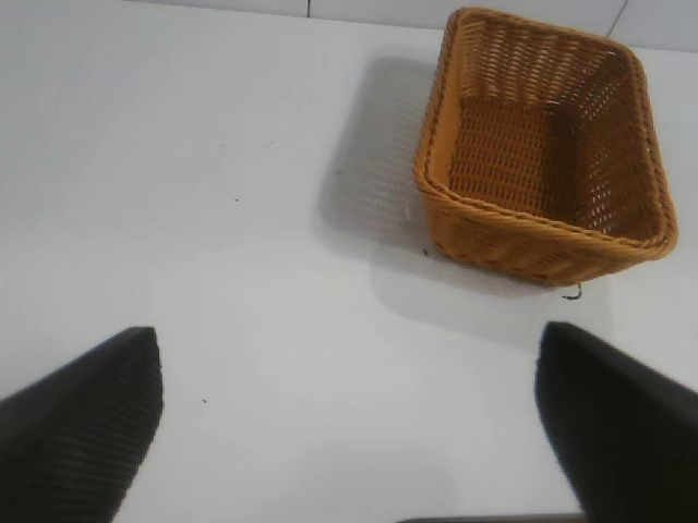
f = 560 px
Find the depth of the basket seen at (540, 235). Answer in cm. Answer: 39.1
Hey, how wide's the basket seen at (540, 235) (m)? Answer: 0.195
